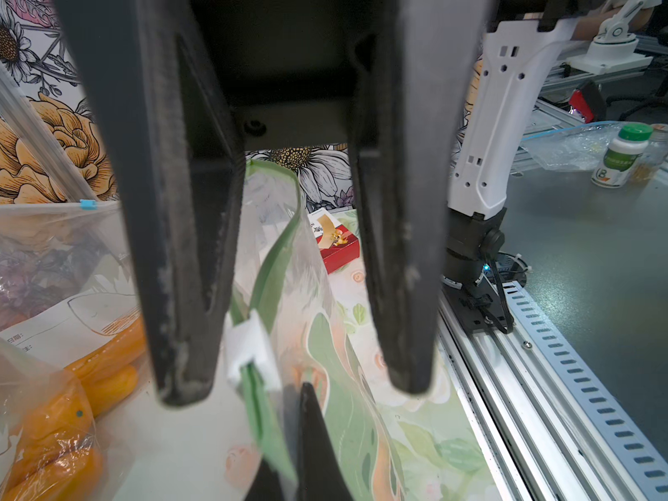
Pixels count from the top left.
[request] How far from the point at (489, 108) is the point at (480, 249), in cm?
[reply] About 18.4 centimeters.
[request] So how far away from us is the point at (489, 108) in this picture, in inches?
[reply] The point at (489, 108) sits about 12.8 inches away.
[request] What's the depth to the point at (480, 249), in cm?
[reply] 43.2 centimeters, roughly.
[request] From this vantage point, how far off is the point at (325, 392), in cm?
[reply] Somewhere near 12.8 centimeters.
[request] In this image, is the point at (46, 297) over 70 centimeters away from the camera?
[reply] no
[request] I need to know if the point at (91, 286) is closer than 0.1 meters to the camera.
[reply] no
